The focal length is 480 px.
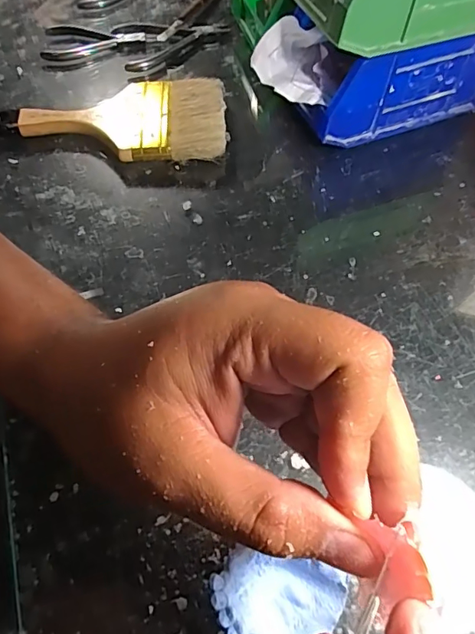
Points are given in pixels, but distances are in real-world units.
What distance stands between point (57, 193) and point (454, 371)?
329 millimetres

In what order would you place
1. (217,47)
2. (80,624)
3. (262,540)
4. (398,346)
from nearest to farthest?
(262,540), (80,624), (398,346), (217,47)

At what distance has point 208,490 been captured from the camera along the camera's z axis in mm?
153

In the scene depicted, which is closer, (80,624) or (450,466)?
(80,624)

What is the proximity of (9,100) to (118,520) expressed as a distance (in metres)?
0.402

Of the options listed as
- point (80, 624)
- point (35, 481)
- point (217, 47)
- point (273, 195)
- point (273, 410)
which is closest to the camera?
point (273, 410)

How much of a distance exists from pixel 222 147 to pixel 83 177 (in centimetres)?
12.2

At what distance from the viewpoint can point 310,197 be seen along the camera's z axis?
0.398 meters

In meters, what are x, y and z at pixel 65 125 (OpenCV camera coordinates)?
(-0.156, -0.174, 0.415)

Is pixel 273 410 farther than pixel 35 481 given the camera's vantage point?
No

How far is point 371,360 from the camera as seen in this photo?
0.143 metres

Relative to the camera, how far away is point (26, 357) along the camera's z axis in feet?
0.676

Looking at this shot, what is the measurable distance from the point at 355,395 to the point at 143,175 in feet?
1.049

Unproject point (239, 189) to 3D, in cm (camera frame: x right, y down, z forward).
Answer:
(0.0, -10.7, 39.5)

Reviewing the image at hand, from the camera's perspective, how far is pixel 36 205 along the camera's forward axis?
0.383 meters

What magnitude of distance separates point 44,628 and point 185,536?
0.263ft

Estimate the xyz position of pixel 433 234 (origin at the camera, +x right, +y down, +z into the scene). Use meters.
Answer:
(0.150, -0.065, 0.379)

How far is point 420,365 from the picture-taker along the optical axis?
1.068 feet

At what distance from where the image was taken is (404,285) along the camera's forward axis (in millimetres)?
355

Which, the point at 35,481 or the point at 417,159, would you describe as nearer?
the point at 35,481

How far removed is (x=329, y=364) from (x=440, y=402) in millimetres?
202

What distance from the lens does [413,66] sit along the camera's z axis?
37.6 cm

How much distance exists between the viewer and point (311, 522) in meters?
0.151
